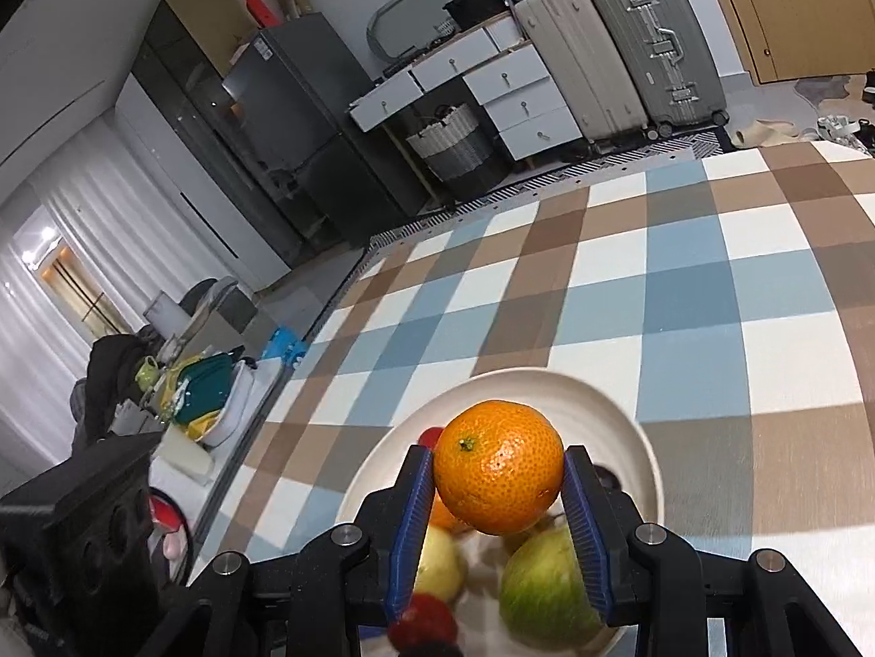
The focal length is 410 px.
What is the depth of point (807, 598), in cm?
5.1
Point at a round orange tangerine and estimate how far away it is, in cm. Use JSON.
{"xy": [499, 475], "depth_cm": 11.5}
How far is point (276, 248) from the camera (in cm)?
318.1
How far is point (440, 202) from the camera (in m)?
2.37
